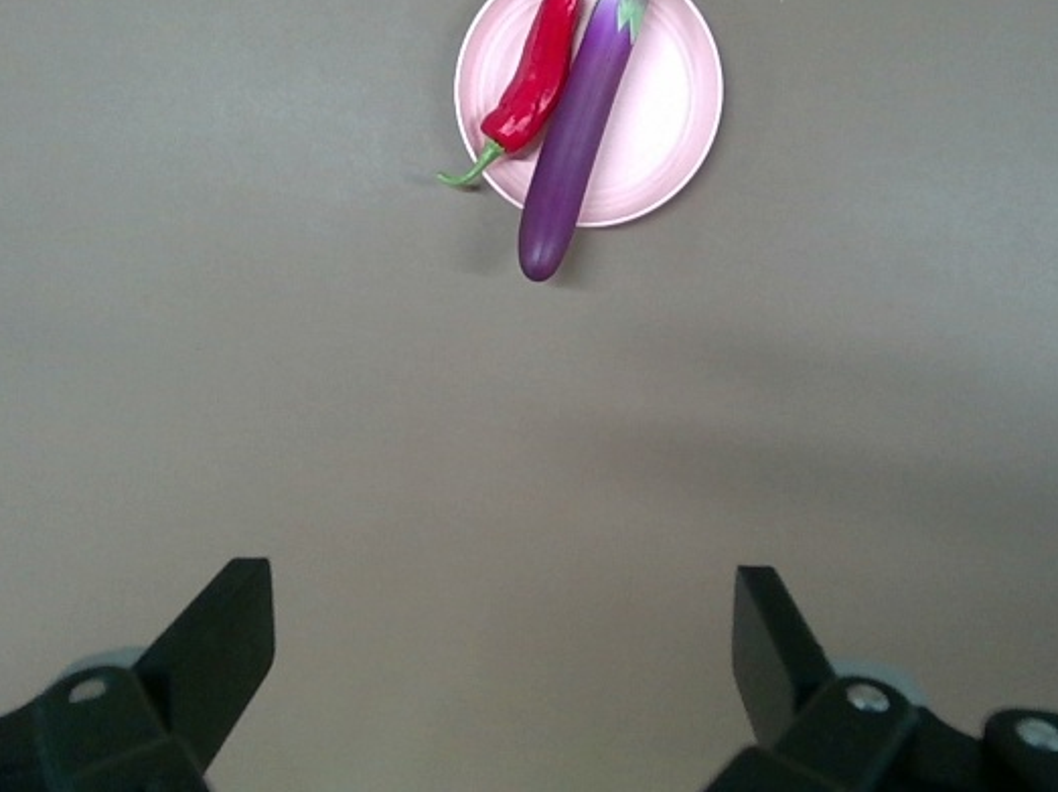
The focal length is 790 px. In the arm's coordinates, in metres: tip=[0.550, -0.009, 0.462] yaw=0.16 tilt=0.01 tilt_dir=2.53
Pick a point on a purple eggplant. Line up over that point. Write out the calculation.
Purple eggplant: pixel (558, 185)
Where the gripper would land: (547, 347)
Gap right in the image ≈ 0.011 m
Gap up in the image ≈ 0.123 m
Image right, in the arm's axes = (cos(yaw), sin(yaw)) = (cos(0.16), sin(0.16)) = (0.987, 0.159)
Image up, in the arm's axes = (-sin(yaw), cos(yaw)) = (-0.159, 0.987)
Move = gap right × image right + gap up × image up = 0.011 × (0.987, 0.159) + 0.123 × (-0.159, 0.987) = (-0.009, 0.123) m
New position = tip + move = (0.550, -0.009) + (-0.009, 0.123) = (0.541, 0.114) m
Distance to move = √((-0.009)² + 0.123²) = 0.123 m
Already lined up (within 0.02 m)? 0.123 ≥ 0.02, so no
